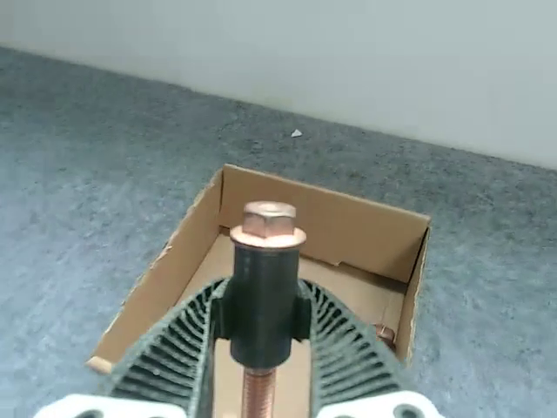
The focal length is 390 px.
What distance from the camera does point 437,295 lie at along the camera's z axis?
0.915ft

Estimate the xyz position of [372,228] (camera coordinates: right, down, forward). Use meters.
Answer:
(0.058, 0.013, 0.267)

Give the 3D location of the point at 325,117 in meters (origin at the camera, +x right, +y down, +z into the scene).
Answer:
(0.040, -0.097, 0.416)

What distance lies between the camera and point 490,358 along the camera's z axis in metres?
0.25

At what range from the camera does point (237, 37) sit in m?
0.39

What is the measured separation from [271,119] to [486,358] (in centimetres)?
29.0

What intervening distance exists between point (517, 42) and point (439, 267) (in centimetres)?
18.6

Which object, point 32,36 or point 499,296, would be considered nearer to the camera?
point 499,296

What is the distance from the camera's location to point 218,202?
29.8 centimetres

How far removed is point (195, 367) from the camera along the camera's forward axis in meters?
0.09

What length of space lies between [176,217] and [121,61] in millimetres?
252

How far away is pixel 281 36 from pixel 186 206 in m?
0.18

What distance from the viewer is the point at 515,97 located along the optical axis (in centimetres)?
33.5

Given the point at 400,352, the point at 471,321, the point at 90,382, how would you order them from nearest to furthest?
1. the point at 400,352
2. the point at 90,382
3. the point at 471,321

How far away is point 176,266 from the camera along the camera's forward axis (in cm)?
25.9

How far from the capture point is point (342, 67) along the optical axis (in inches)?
14.65

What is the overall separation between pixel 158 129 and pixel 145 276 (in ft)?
0.72

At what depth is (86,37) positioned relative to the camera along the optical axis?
1.510 feet

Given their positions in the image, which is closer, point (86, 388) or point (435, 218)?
point (86, 388)

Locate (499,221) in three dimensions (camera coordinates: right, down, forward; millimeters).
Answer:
(174, 10, 324)

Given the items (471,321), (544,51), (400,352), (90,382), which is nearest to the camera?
(400,352)

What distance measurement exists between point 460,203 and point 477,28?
0.459ft

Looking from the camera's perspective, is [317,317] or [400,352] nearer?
[317,317]
